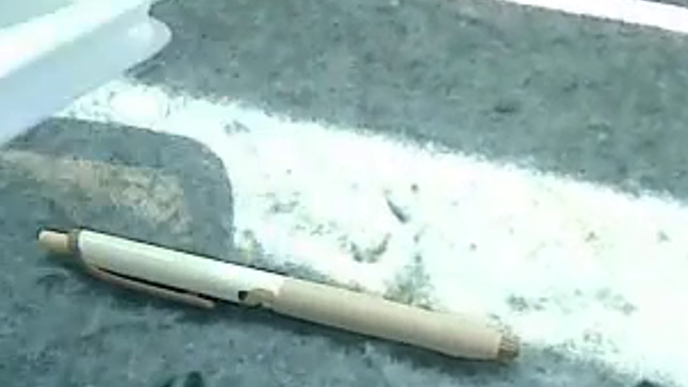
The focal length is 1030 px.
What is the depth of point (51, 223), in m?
0.324
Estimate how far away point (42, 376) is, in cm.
29.6
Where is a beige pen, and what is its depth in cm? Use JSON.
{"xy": [182, 275], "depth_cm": 30.0}
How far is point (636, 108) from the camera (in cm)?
32.7
